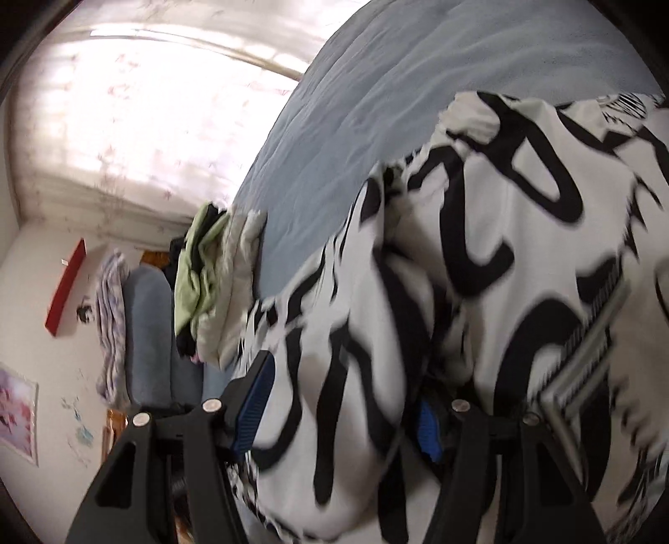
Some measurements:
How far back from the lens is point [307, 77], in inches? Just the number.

27.5

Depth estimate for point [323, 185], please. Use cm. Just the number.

32.2

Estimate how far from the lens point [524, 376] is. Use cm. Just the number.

8.4

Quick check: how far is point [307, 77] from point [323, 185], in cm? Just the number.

73.9

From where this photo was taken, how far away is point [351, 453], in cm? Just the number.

8.8

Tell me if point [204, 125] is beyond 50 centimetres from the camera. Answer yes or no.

Yes

